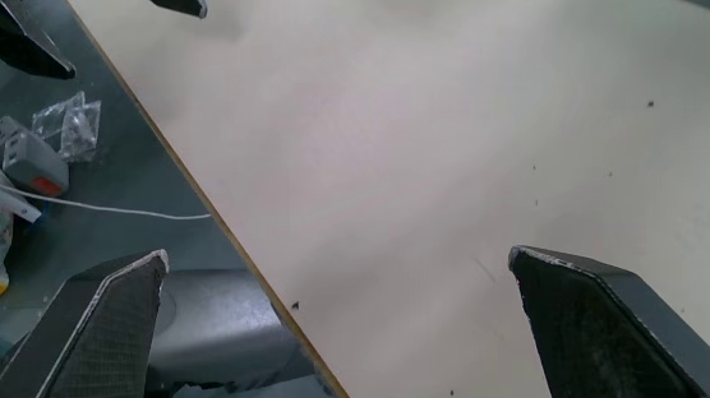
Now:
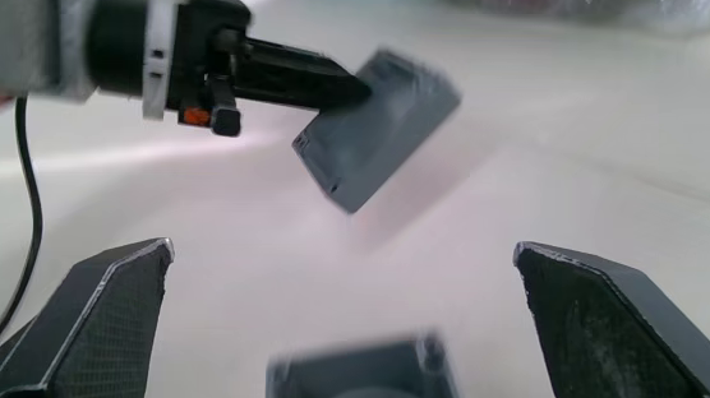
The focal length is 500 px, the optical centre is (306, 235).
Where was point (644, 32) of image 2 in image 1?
out of view
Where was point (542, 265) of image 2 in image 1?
on the gripper
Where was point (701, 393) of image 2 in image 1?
on the gripper
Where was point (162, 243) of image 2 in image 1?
on the gripper
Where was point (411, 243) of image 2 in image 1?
out of view
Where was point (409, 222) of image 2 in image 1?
out of view
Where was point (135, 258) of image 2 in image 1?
on the gripper
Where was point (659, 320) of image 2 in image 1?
on the gripper
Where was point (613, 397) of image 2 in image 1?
on the gripper
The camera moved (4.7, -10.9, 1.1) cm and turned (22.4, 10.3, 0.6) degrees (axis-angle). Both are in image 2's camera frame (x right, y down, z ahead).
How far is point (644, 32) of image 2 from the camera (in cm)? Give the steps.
In image 1: out of view, so can't triangulate
Depth ~ 39.7 cm
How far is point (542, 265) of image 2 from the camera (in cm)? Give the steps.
In image 1: it moves with the camera, so can't triangulate
Depth ~ 9.3 cm
